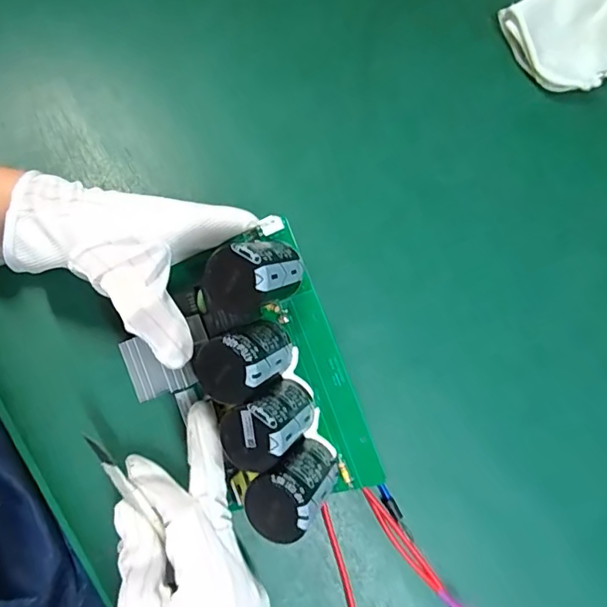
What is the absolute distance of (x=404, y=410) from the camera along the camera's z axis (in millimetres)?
365

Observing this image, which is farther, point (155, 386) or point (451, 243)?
point (451, 243)

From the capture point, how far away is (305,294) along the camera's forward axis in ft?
0.949

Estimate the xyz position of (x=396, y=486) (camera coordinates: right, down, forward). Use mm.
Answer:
(59, 121, 355)

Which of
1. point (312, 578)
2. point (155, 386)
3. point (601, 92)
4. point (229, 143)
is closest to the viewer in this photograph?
point (155, 386)

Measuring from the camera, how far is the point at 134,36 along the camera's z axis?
0.368 meters

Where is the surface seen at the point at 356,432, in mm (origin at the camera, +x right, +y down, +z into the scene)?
(28, 71, 292)

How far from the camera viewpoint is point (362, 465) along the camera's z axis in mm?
292

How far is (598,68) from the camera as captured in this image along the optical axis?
404mm

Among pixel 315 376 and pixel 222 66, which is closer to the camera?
pixel 315 376

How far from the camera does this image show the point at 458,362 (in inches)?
14.63

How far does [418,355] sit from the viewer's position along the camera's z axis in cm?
37.1

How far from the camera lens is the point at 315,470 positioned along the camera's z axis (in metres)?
0.274

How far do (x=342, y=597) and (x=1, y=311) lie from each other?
28.7 cm

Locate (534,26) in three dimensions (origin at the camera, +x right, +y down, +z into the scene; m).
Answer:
(0.175, -0.213, 0.394)

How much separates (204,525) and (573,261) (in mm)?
306

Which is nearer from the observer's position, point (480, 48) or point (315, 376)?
point (315, 376)

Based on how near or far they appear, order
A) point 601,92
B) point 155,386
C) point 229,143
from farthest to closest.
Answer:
point 601,92
point 229,143
point 155,386

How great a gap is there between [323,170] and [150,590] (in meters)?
0.281

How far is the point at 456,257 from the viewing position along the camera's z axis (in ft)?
1.232

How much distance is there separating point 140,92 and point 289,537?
322 mm

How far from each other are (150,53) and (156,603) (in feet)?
1.199

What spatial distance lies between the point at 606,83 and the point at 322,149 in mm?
230
